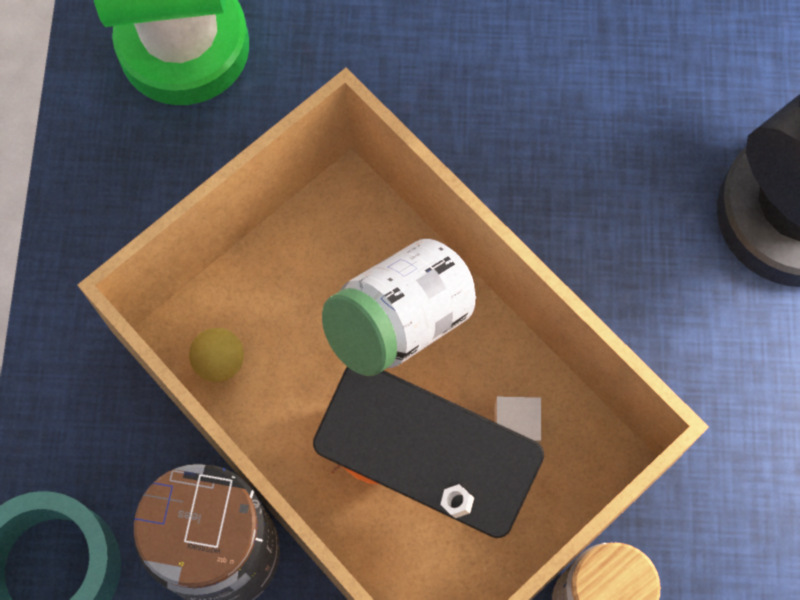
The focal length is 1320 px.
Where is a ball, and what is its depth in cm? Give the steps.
Pixel: (216, 354)
Opposite edges: (189, 355), (243, 355)
Apparent size = 243 − 189 = 54 px
True size ≈ 4.2 cm
Depth = focal length × true size / apparent size = 1320 × 4.2 / 54 = 102.7 cm
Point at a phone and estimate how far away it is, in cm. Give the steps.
Pixel: (428, 448)
Opposite edges: (330, 403), (526, 495)
Apparent size = √((526 − 330)² + (495 − 403)²) = 217 px
True size ≈ 15.5 cm
Depth = focal length × true size / apparent size = 1320 × 15.5 / 217 = 94.3 cm
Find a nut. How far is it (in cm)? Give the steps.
Pixel: (449, 497)
Opposite edges: (445, 489), (468, 512)
Apparent size = √((468 − 445)² + (512 − 489)²) = 33 px
True size ≈ 2.4 cm
Depth = focal length × true size / apparent size = 1320 × 2.4 / 33 = 96.0 cm
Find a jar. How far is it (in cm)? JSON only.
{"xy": [206, 535], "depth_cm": 87.5}
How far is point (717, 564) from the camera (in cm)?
100.7
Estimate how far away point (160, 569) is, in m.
0.869
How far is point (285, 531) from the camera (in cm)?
101.8
